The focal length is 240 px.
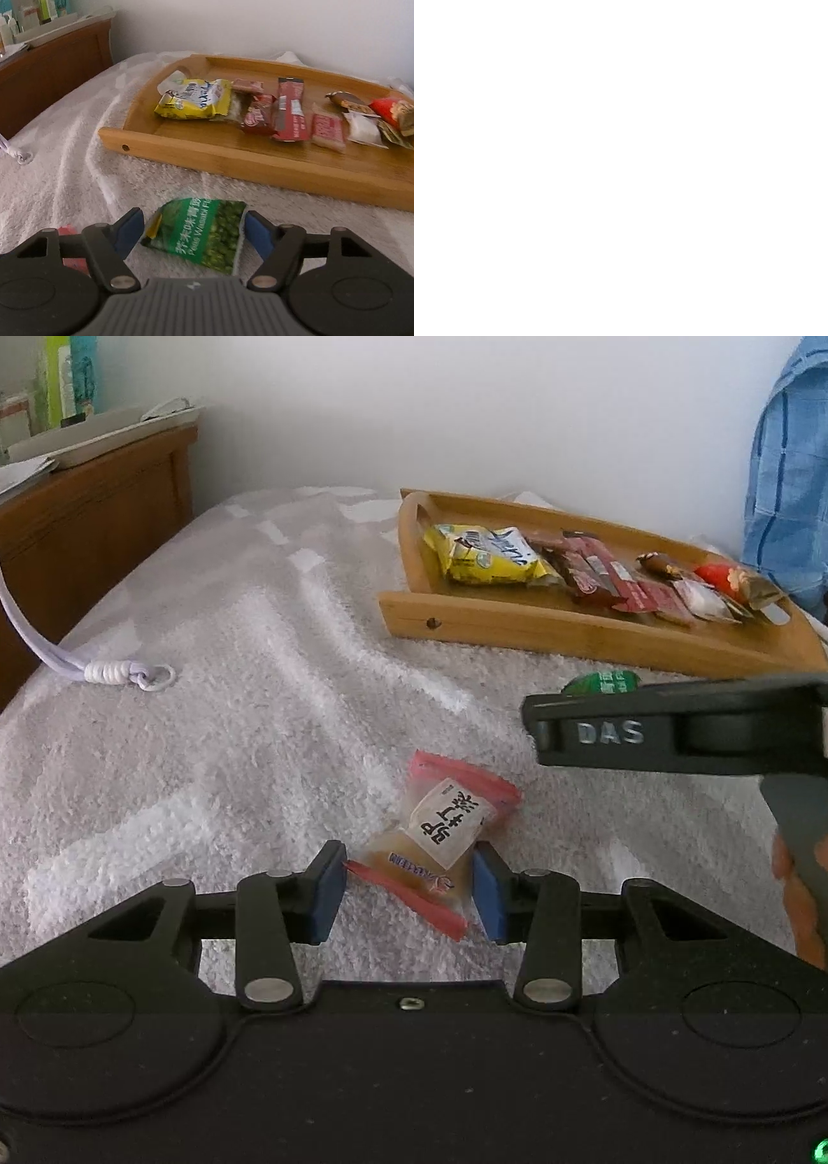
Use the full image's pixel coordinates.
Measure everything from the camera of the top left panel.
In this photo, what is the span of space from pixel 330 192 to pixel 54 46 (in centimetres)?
53.2

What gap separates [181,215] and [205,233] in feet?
0.064

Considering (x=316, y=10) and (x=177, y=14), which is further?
(x=177, y=14)

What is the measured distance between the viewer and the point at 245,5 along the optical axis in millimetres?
461

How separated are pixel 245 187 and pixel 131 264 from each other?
104 millimetres

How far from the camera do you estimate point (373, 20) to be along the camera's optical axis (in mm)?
369

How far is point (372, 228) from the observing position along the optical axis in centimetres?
15.4

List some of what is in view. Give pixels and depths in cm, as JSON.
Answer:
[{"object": "wooden tray", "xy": [230, 155], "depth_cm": 18.2}, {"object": "green wasabi-pea packet", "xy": [199, 235], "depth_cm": 14.6}, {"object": "yellow bag", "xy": [194, 99], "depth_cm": 24.0}]

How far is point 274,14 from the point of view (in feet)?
1.492

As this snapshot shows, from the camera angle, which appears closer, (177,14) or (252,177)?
(252,177)

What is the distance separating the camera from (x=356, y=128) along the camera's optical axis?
214 mm

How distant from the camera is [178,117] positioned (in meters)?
0.241

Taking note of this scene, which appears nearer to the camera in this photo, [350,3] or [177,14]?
[350,3]

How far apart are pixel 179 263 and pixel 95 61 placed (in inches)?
21.86

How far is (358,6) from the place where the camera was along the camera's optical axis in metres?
0.366

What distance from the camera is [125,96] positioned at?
1.037 ft

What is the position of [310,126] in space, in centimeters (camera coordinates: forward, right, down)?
(23.8, 11.0, -4.3)

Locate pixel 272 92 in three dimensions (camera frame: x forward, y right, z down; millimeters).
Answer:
(299, 87, -98)
